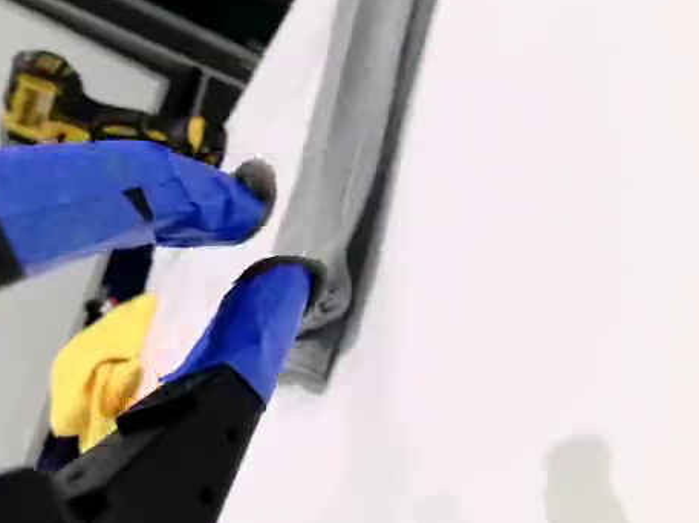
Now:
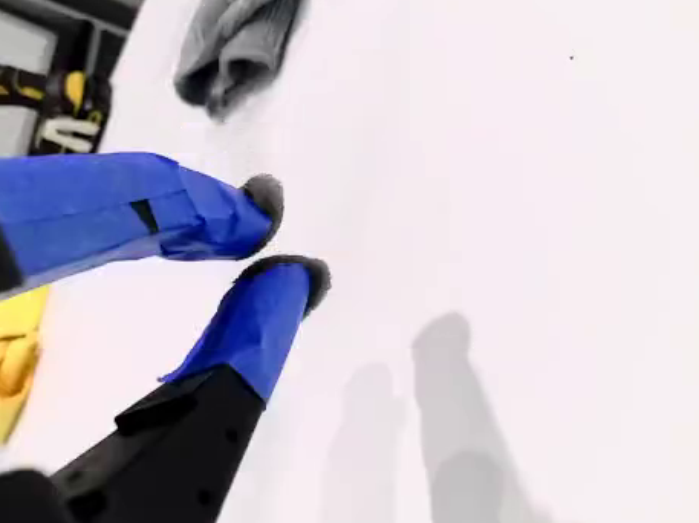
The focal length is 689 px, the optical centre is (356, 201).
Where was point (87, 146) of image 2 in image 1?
hidden
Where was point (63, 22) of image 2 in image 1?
[175, 68]
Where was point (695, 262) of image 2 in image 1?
out of view
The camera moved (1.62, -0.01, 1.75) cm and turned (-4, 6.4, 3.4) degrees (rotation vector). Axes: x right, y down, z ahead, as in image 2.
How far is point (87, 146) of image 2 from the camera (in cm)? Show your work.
In image 1: hidden, so can't triangulate
Estimated depth ≈ 59.5 cm
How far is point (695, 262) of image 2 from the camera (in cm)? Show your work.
In image 1: out of view, so can't triangulate
Estimated depth ≈ 11.8 cm
